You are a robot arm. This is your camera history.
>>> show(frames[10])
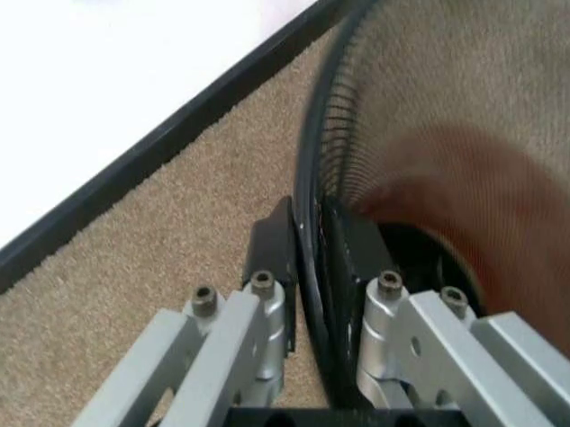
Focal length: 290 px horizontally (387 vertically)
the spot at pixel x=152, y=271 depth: 35.0 centimetres.
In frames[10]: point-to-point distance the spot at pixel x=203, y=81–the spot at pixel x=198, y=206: 11.2 centimetres.
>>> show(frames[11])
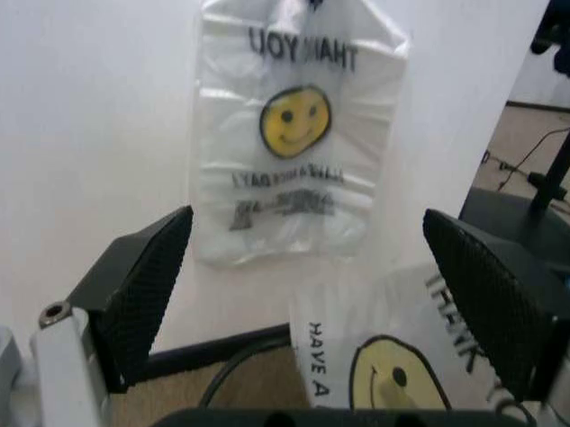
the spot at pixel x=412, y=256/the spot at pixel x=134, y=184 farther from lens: The spot at pixel x=412, y=256.
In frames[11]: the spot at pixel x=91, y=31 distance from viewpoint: 33.0 centimetres.
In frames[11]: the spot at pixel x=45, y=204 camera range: 38.4 centimetres.
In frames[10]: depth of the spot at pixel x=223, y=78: 34.3 centimetres.
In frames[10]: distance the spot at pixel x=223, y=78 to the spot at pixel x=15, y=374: 34.8 centimetres.
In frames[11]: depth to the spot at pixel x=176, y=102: 39.3 centimetres.
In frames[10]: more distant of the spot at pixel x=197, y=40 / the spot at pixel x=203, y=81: The spot at pixel x=203, y=81.
